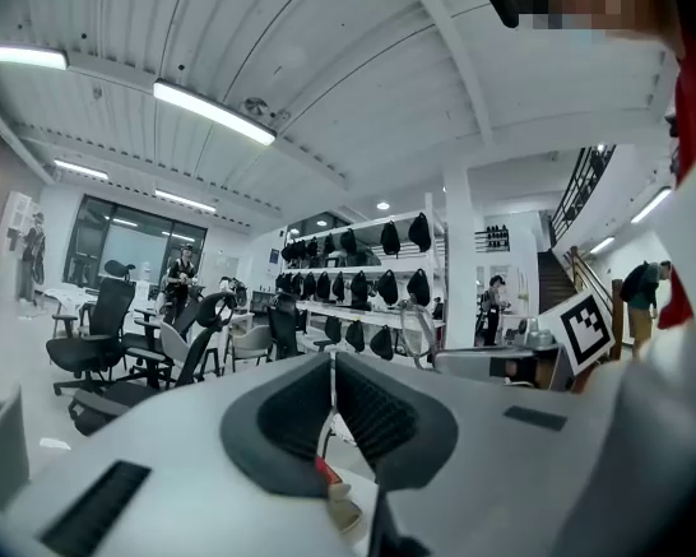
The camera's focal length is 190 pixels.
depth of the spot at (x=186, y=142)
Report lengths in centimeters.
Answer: Roughly 165.6 cm from the viewpoint.
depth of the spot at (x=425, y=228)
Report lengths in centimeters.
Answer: Roughly 130.8 cm from the viewpoint.
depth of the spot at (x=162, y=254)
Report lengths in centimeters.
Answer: Roughly 320.9 cm from the viewpoint.
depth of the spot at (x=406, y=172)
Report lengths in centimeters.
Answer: Roughly 213.8 cm from the viewpoint.
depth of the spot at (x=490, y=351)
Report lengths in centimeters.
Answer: Roughly 17.7 cm from the viewpoint.
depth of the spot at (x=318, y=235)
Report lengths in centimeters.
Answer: Roughly 214.0 cm from the viewpoint.
